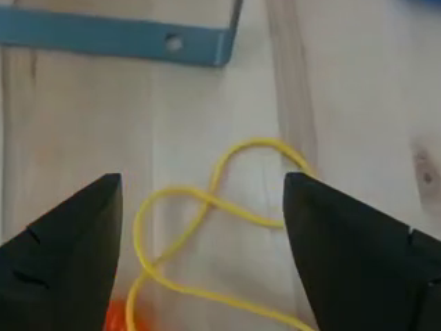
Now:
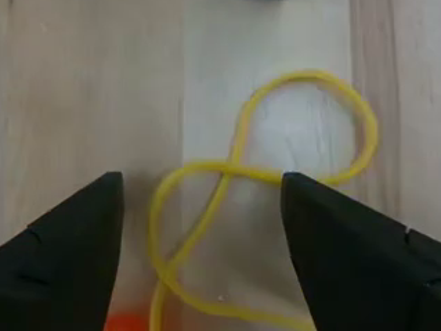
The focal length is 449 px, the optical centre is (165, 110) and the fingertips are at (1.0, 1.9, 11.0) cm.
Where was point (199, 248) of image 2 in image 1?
[179, 255]
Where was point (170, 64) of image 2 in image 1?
[144, 118]
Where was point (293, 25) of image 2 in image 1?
[233, 85]
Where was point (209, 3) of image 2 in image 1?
[170, 74]
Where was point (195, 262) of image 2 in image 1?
[172, 266]
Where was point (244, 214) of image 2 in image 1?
[209, 229]
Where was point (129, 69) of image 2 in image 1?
[114, 123]
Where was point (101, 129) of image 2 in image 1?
[95, 166]
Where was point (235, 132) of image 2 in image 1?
[195, 166]
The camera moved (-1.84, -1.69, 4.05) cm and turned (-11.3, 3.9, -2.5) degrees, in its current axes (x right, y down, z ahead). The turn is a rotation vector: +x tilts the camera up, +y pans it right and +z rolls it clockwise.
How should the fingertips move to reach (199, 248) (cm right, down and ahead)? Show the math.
Match in image 1: (179, 255)
Lens distortion: small
Corrected for the turn = (179, 255) rotated by (11.3, -3.9, 2.5) degrees = (144, 162)
Parallax in y = 162 - 248 = -86 px
Pixels from centre = 162 - 110 = 52 px
Depth = (focal length · move down - pixels from centre · move ahead) / parallax = (449 · (-1.69) - 52 · 4.05) / (-86) = (-758.81 - 210.6) / (-86) = -969.41 / (-86) = 11.3 cm
Right of the camera = (x - centre x) · depth / focal length = (199 - 165) · 11.3 / 449 = 0.9 cm
Down from the camera = (y - centre y) · depth / focal length = (248 - 110) · 11.3 / 449 = 3.5 cm
From the fingertips = (right, down, depth) - fingertips = (0.9, 3.5, 11.3) - (1.0, 1.9, 11.0) = (-0.1, 1.6, 0.3) cm
Between the fingers? maybe
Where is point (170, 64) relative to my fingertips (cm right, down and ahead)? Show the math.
Match in image 1: (144, 118)
Lens distortion: small
Corrected for the turn = (144, 118) rotated by (11.3, -3.9, 2.5) degrees = (114, 27)
Parallax in x = 114 - 170 = -56 px
Pixels from centre = 114 - 165 = -51 px
Depth = (focal length · move right - pixels from centre · move ahead) / parallax = (449 · (-1.84) - (-51) · 4.05) / (-56) = (-826.16 - (-206.55)) / (-56) = -619.61 / (-56) = 11.1 cm
Right of the camera = (x - centre x) · depth / focal length = (170 - 165) · 11.1 / 449 = 0.1 cm
Down from the camera = (y - centre y) · depth / focal length = (64 - 110) · 11.1 / 449 = -1.1 cm
From the fingertips = (right, down, depth) - fingertips = (0.1, -1.1, 11.1) - (1.0, 1.9, 11.0) = (-0.9, -3.0, 0.1) cm
Between the fingers? no
